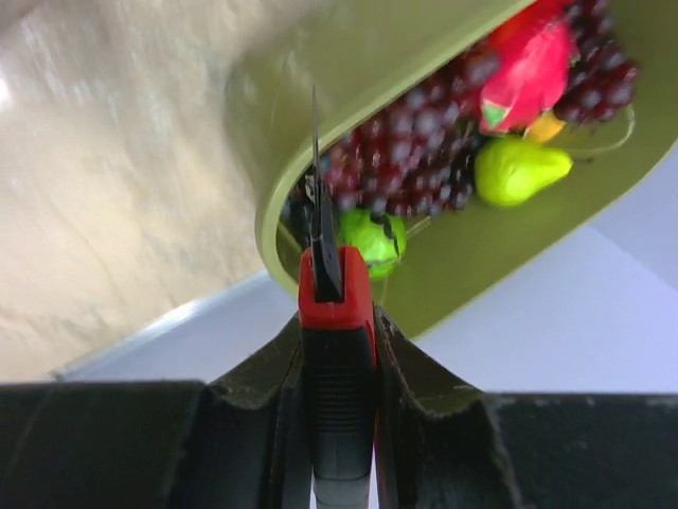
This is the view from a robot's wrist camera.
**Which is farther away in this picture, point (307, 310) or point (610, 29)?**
Point (610, 29).

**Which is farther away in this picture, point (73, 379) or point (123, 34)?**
Point (73, 379).

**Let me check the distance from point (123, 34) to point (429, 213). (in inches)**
11.4 in.

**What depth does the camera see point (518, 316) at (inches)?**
18.8 in.

